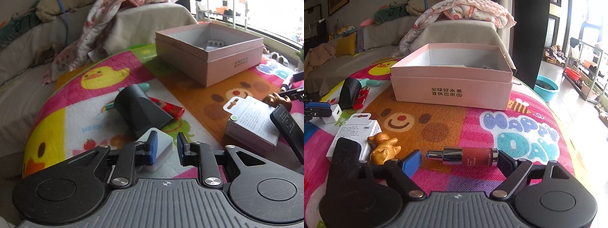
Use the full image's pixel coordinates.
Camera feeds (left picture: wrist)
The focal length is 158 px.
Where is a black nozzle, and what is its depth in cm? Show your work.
Pixel: (143, 112)
Edge pixels: (125, 121), (152, 101)
Apparent size = √((152 - 125)² + (121 - 101)²) = 34 px
Actual size ≈ 4.4 cm
Distance = focal length × actual size / apparent size = 158 × 4.4 / 34 = 20.4 cm
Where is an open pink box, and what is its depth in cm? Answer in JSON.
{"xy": [210, 53], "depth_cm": 24.0}
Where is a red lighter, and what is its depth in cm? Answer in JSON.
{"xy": [168, 108], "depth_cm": 22.5}
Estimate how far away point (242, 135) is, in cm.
16.7
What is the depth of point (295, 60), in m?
1.40
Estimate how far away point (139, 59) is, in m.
0.41
